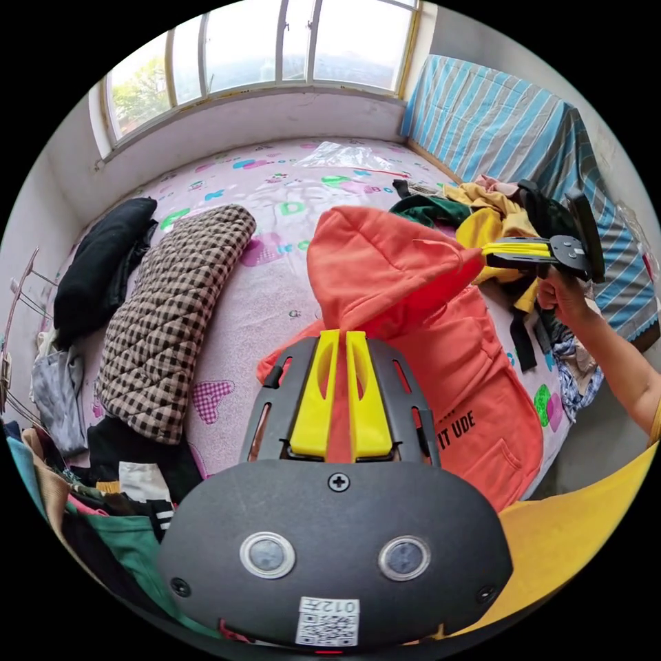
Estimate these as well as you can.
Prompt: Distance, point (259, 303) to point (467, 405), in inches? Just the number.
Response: 19.2

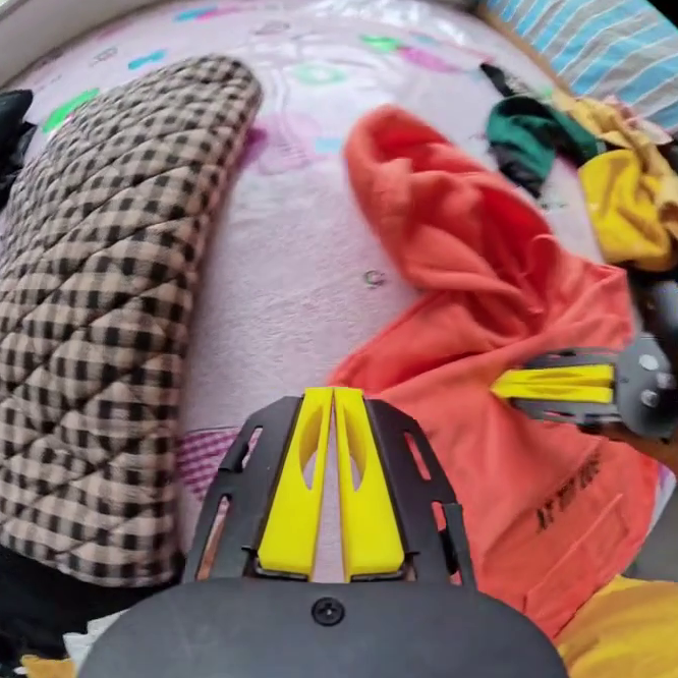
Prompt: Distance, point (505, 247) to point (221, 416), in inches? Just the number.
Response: 13.9

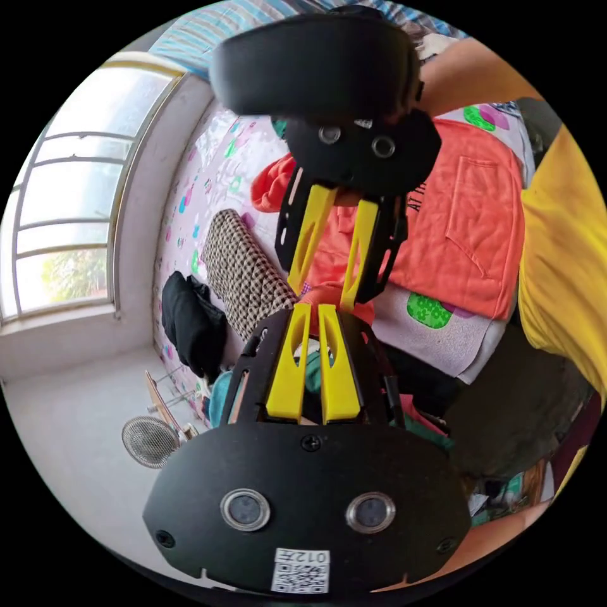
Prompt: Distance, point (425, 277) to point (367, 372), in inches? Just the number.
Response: 15.8

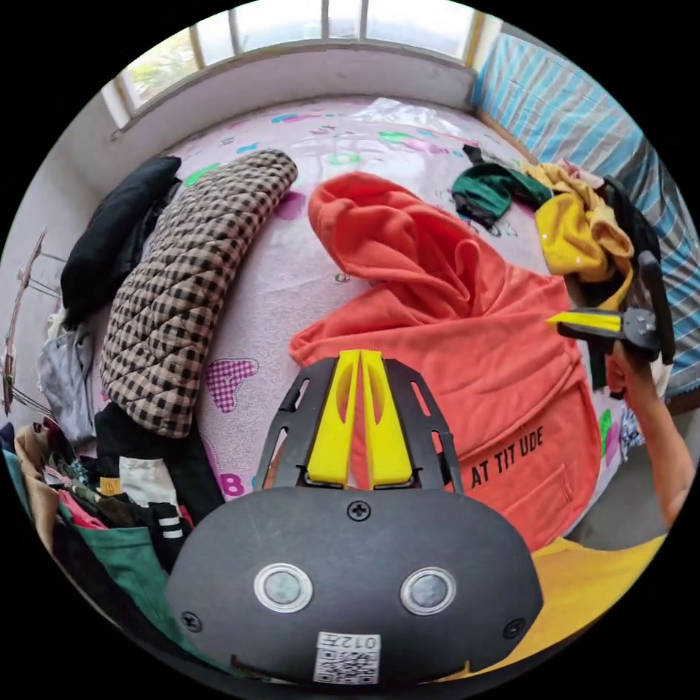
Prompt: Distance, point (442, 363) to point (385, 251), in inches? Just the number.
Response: 6.5

